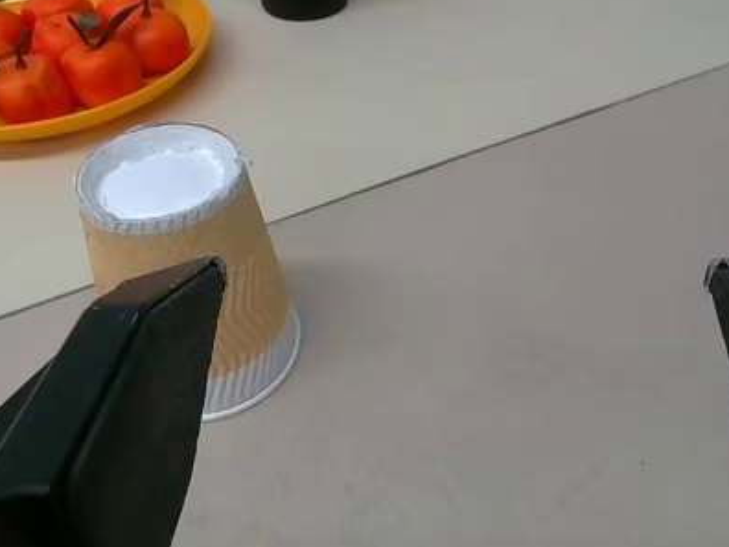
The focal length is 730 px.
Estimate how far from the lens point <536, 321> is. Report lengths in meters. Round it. 0.28 m
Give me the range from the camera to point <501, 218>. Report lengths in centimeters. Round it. 33 cm
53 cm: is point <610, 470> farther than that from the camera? no
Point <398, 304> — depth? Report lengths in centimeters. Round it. 30 cm
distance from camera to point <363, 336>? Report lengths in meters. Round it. 0.28 m
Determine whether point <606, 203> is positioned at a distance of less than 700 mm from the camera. yes
